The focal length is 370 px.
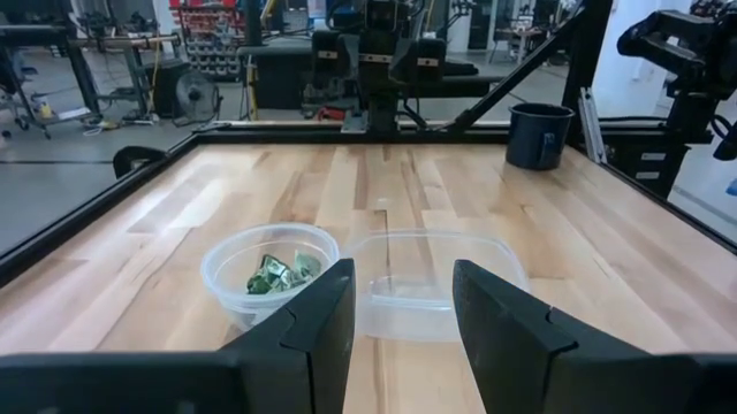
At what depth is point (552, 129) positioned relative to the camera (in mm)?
636

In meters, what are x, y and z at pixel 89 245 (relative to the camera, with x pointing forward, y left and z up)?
(0.467, 0.358, -0.044)

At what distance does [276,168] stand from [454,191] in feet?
1.056

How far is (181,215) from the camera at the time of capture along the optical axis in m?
0.534

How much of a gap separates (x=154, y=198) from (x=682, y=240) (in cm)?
74.2

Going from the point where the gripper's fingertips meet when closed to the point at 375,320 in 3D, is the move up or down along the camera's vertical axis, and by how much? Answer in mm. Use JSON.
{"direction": "down", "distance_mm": 84}

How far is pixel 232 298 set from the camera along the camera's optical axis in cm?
30.5

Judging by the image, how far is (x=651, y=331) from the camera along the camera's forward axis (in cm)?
33.7

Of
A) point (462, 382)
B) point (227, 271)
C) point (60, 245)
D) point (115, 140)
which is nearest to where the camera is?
point (462, 382)

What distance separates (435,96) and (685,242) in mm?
764

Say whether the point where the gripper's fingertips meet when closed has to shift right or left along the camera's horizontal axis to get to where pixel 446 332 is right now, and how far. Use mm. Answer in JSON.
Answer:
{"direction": "right", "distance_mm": 57}

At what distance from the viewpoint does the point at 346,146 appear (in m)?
0.786

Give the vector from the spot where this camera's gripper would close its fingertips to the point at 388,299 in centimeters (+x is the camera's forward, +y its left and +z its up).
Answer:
(25.6, -0.6, -6.8)

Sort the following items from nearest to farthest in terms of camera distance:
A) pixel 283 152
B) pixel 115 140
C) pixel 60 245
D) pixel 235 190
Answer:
pixel 60 245 < pixel 235 190 < pixel 283 152 < pixel 115 140

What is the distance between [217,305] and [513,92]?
0.746 m

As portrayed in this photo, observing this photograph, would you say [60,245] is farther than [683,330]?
Yes

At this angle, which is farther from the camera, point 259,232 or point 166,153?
point 166,153

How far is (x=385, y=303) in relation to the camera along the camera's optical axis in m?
0.362

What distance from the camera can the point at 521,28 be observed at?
3974 millimetres

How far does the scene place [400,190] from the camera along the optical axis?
1.967 feet

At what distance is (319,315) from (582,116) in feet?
2.736

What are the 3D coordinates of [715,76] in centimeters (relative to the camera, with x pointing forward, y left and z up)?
(72.7, -67.6, 26.5)

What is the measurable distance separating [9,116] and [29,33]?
2.892 feet

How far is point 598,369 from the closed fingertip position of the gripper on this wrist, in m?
0.064

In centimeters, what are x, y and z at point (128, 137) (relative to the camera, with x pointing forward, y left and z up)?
(334.9, 220.9, 66.7)

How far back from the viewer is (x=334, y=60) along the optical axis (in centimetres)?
53.2
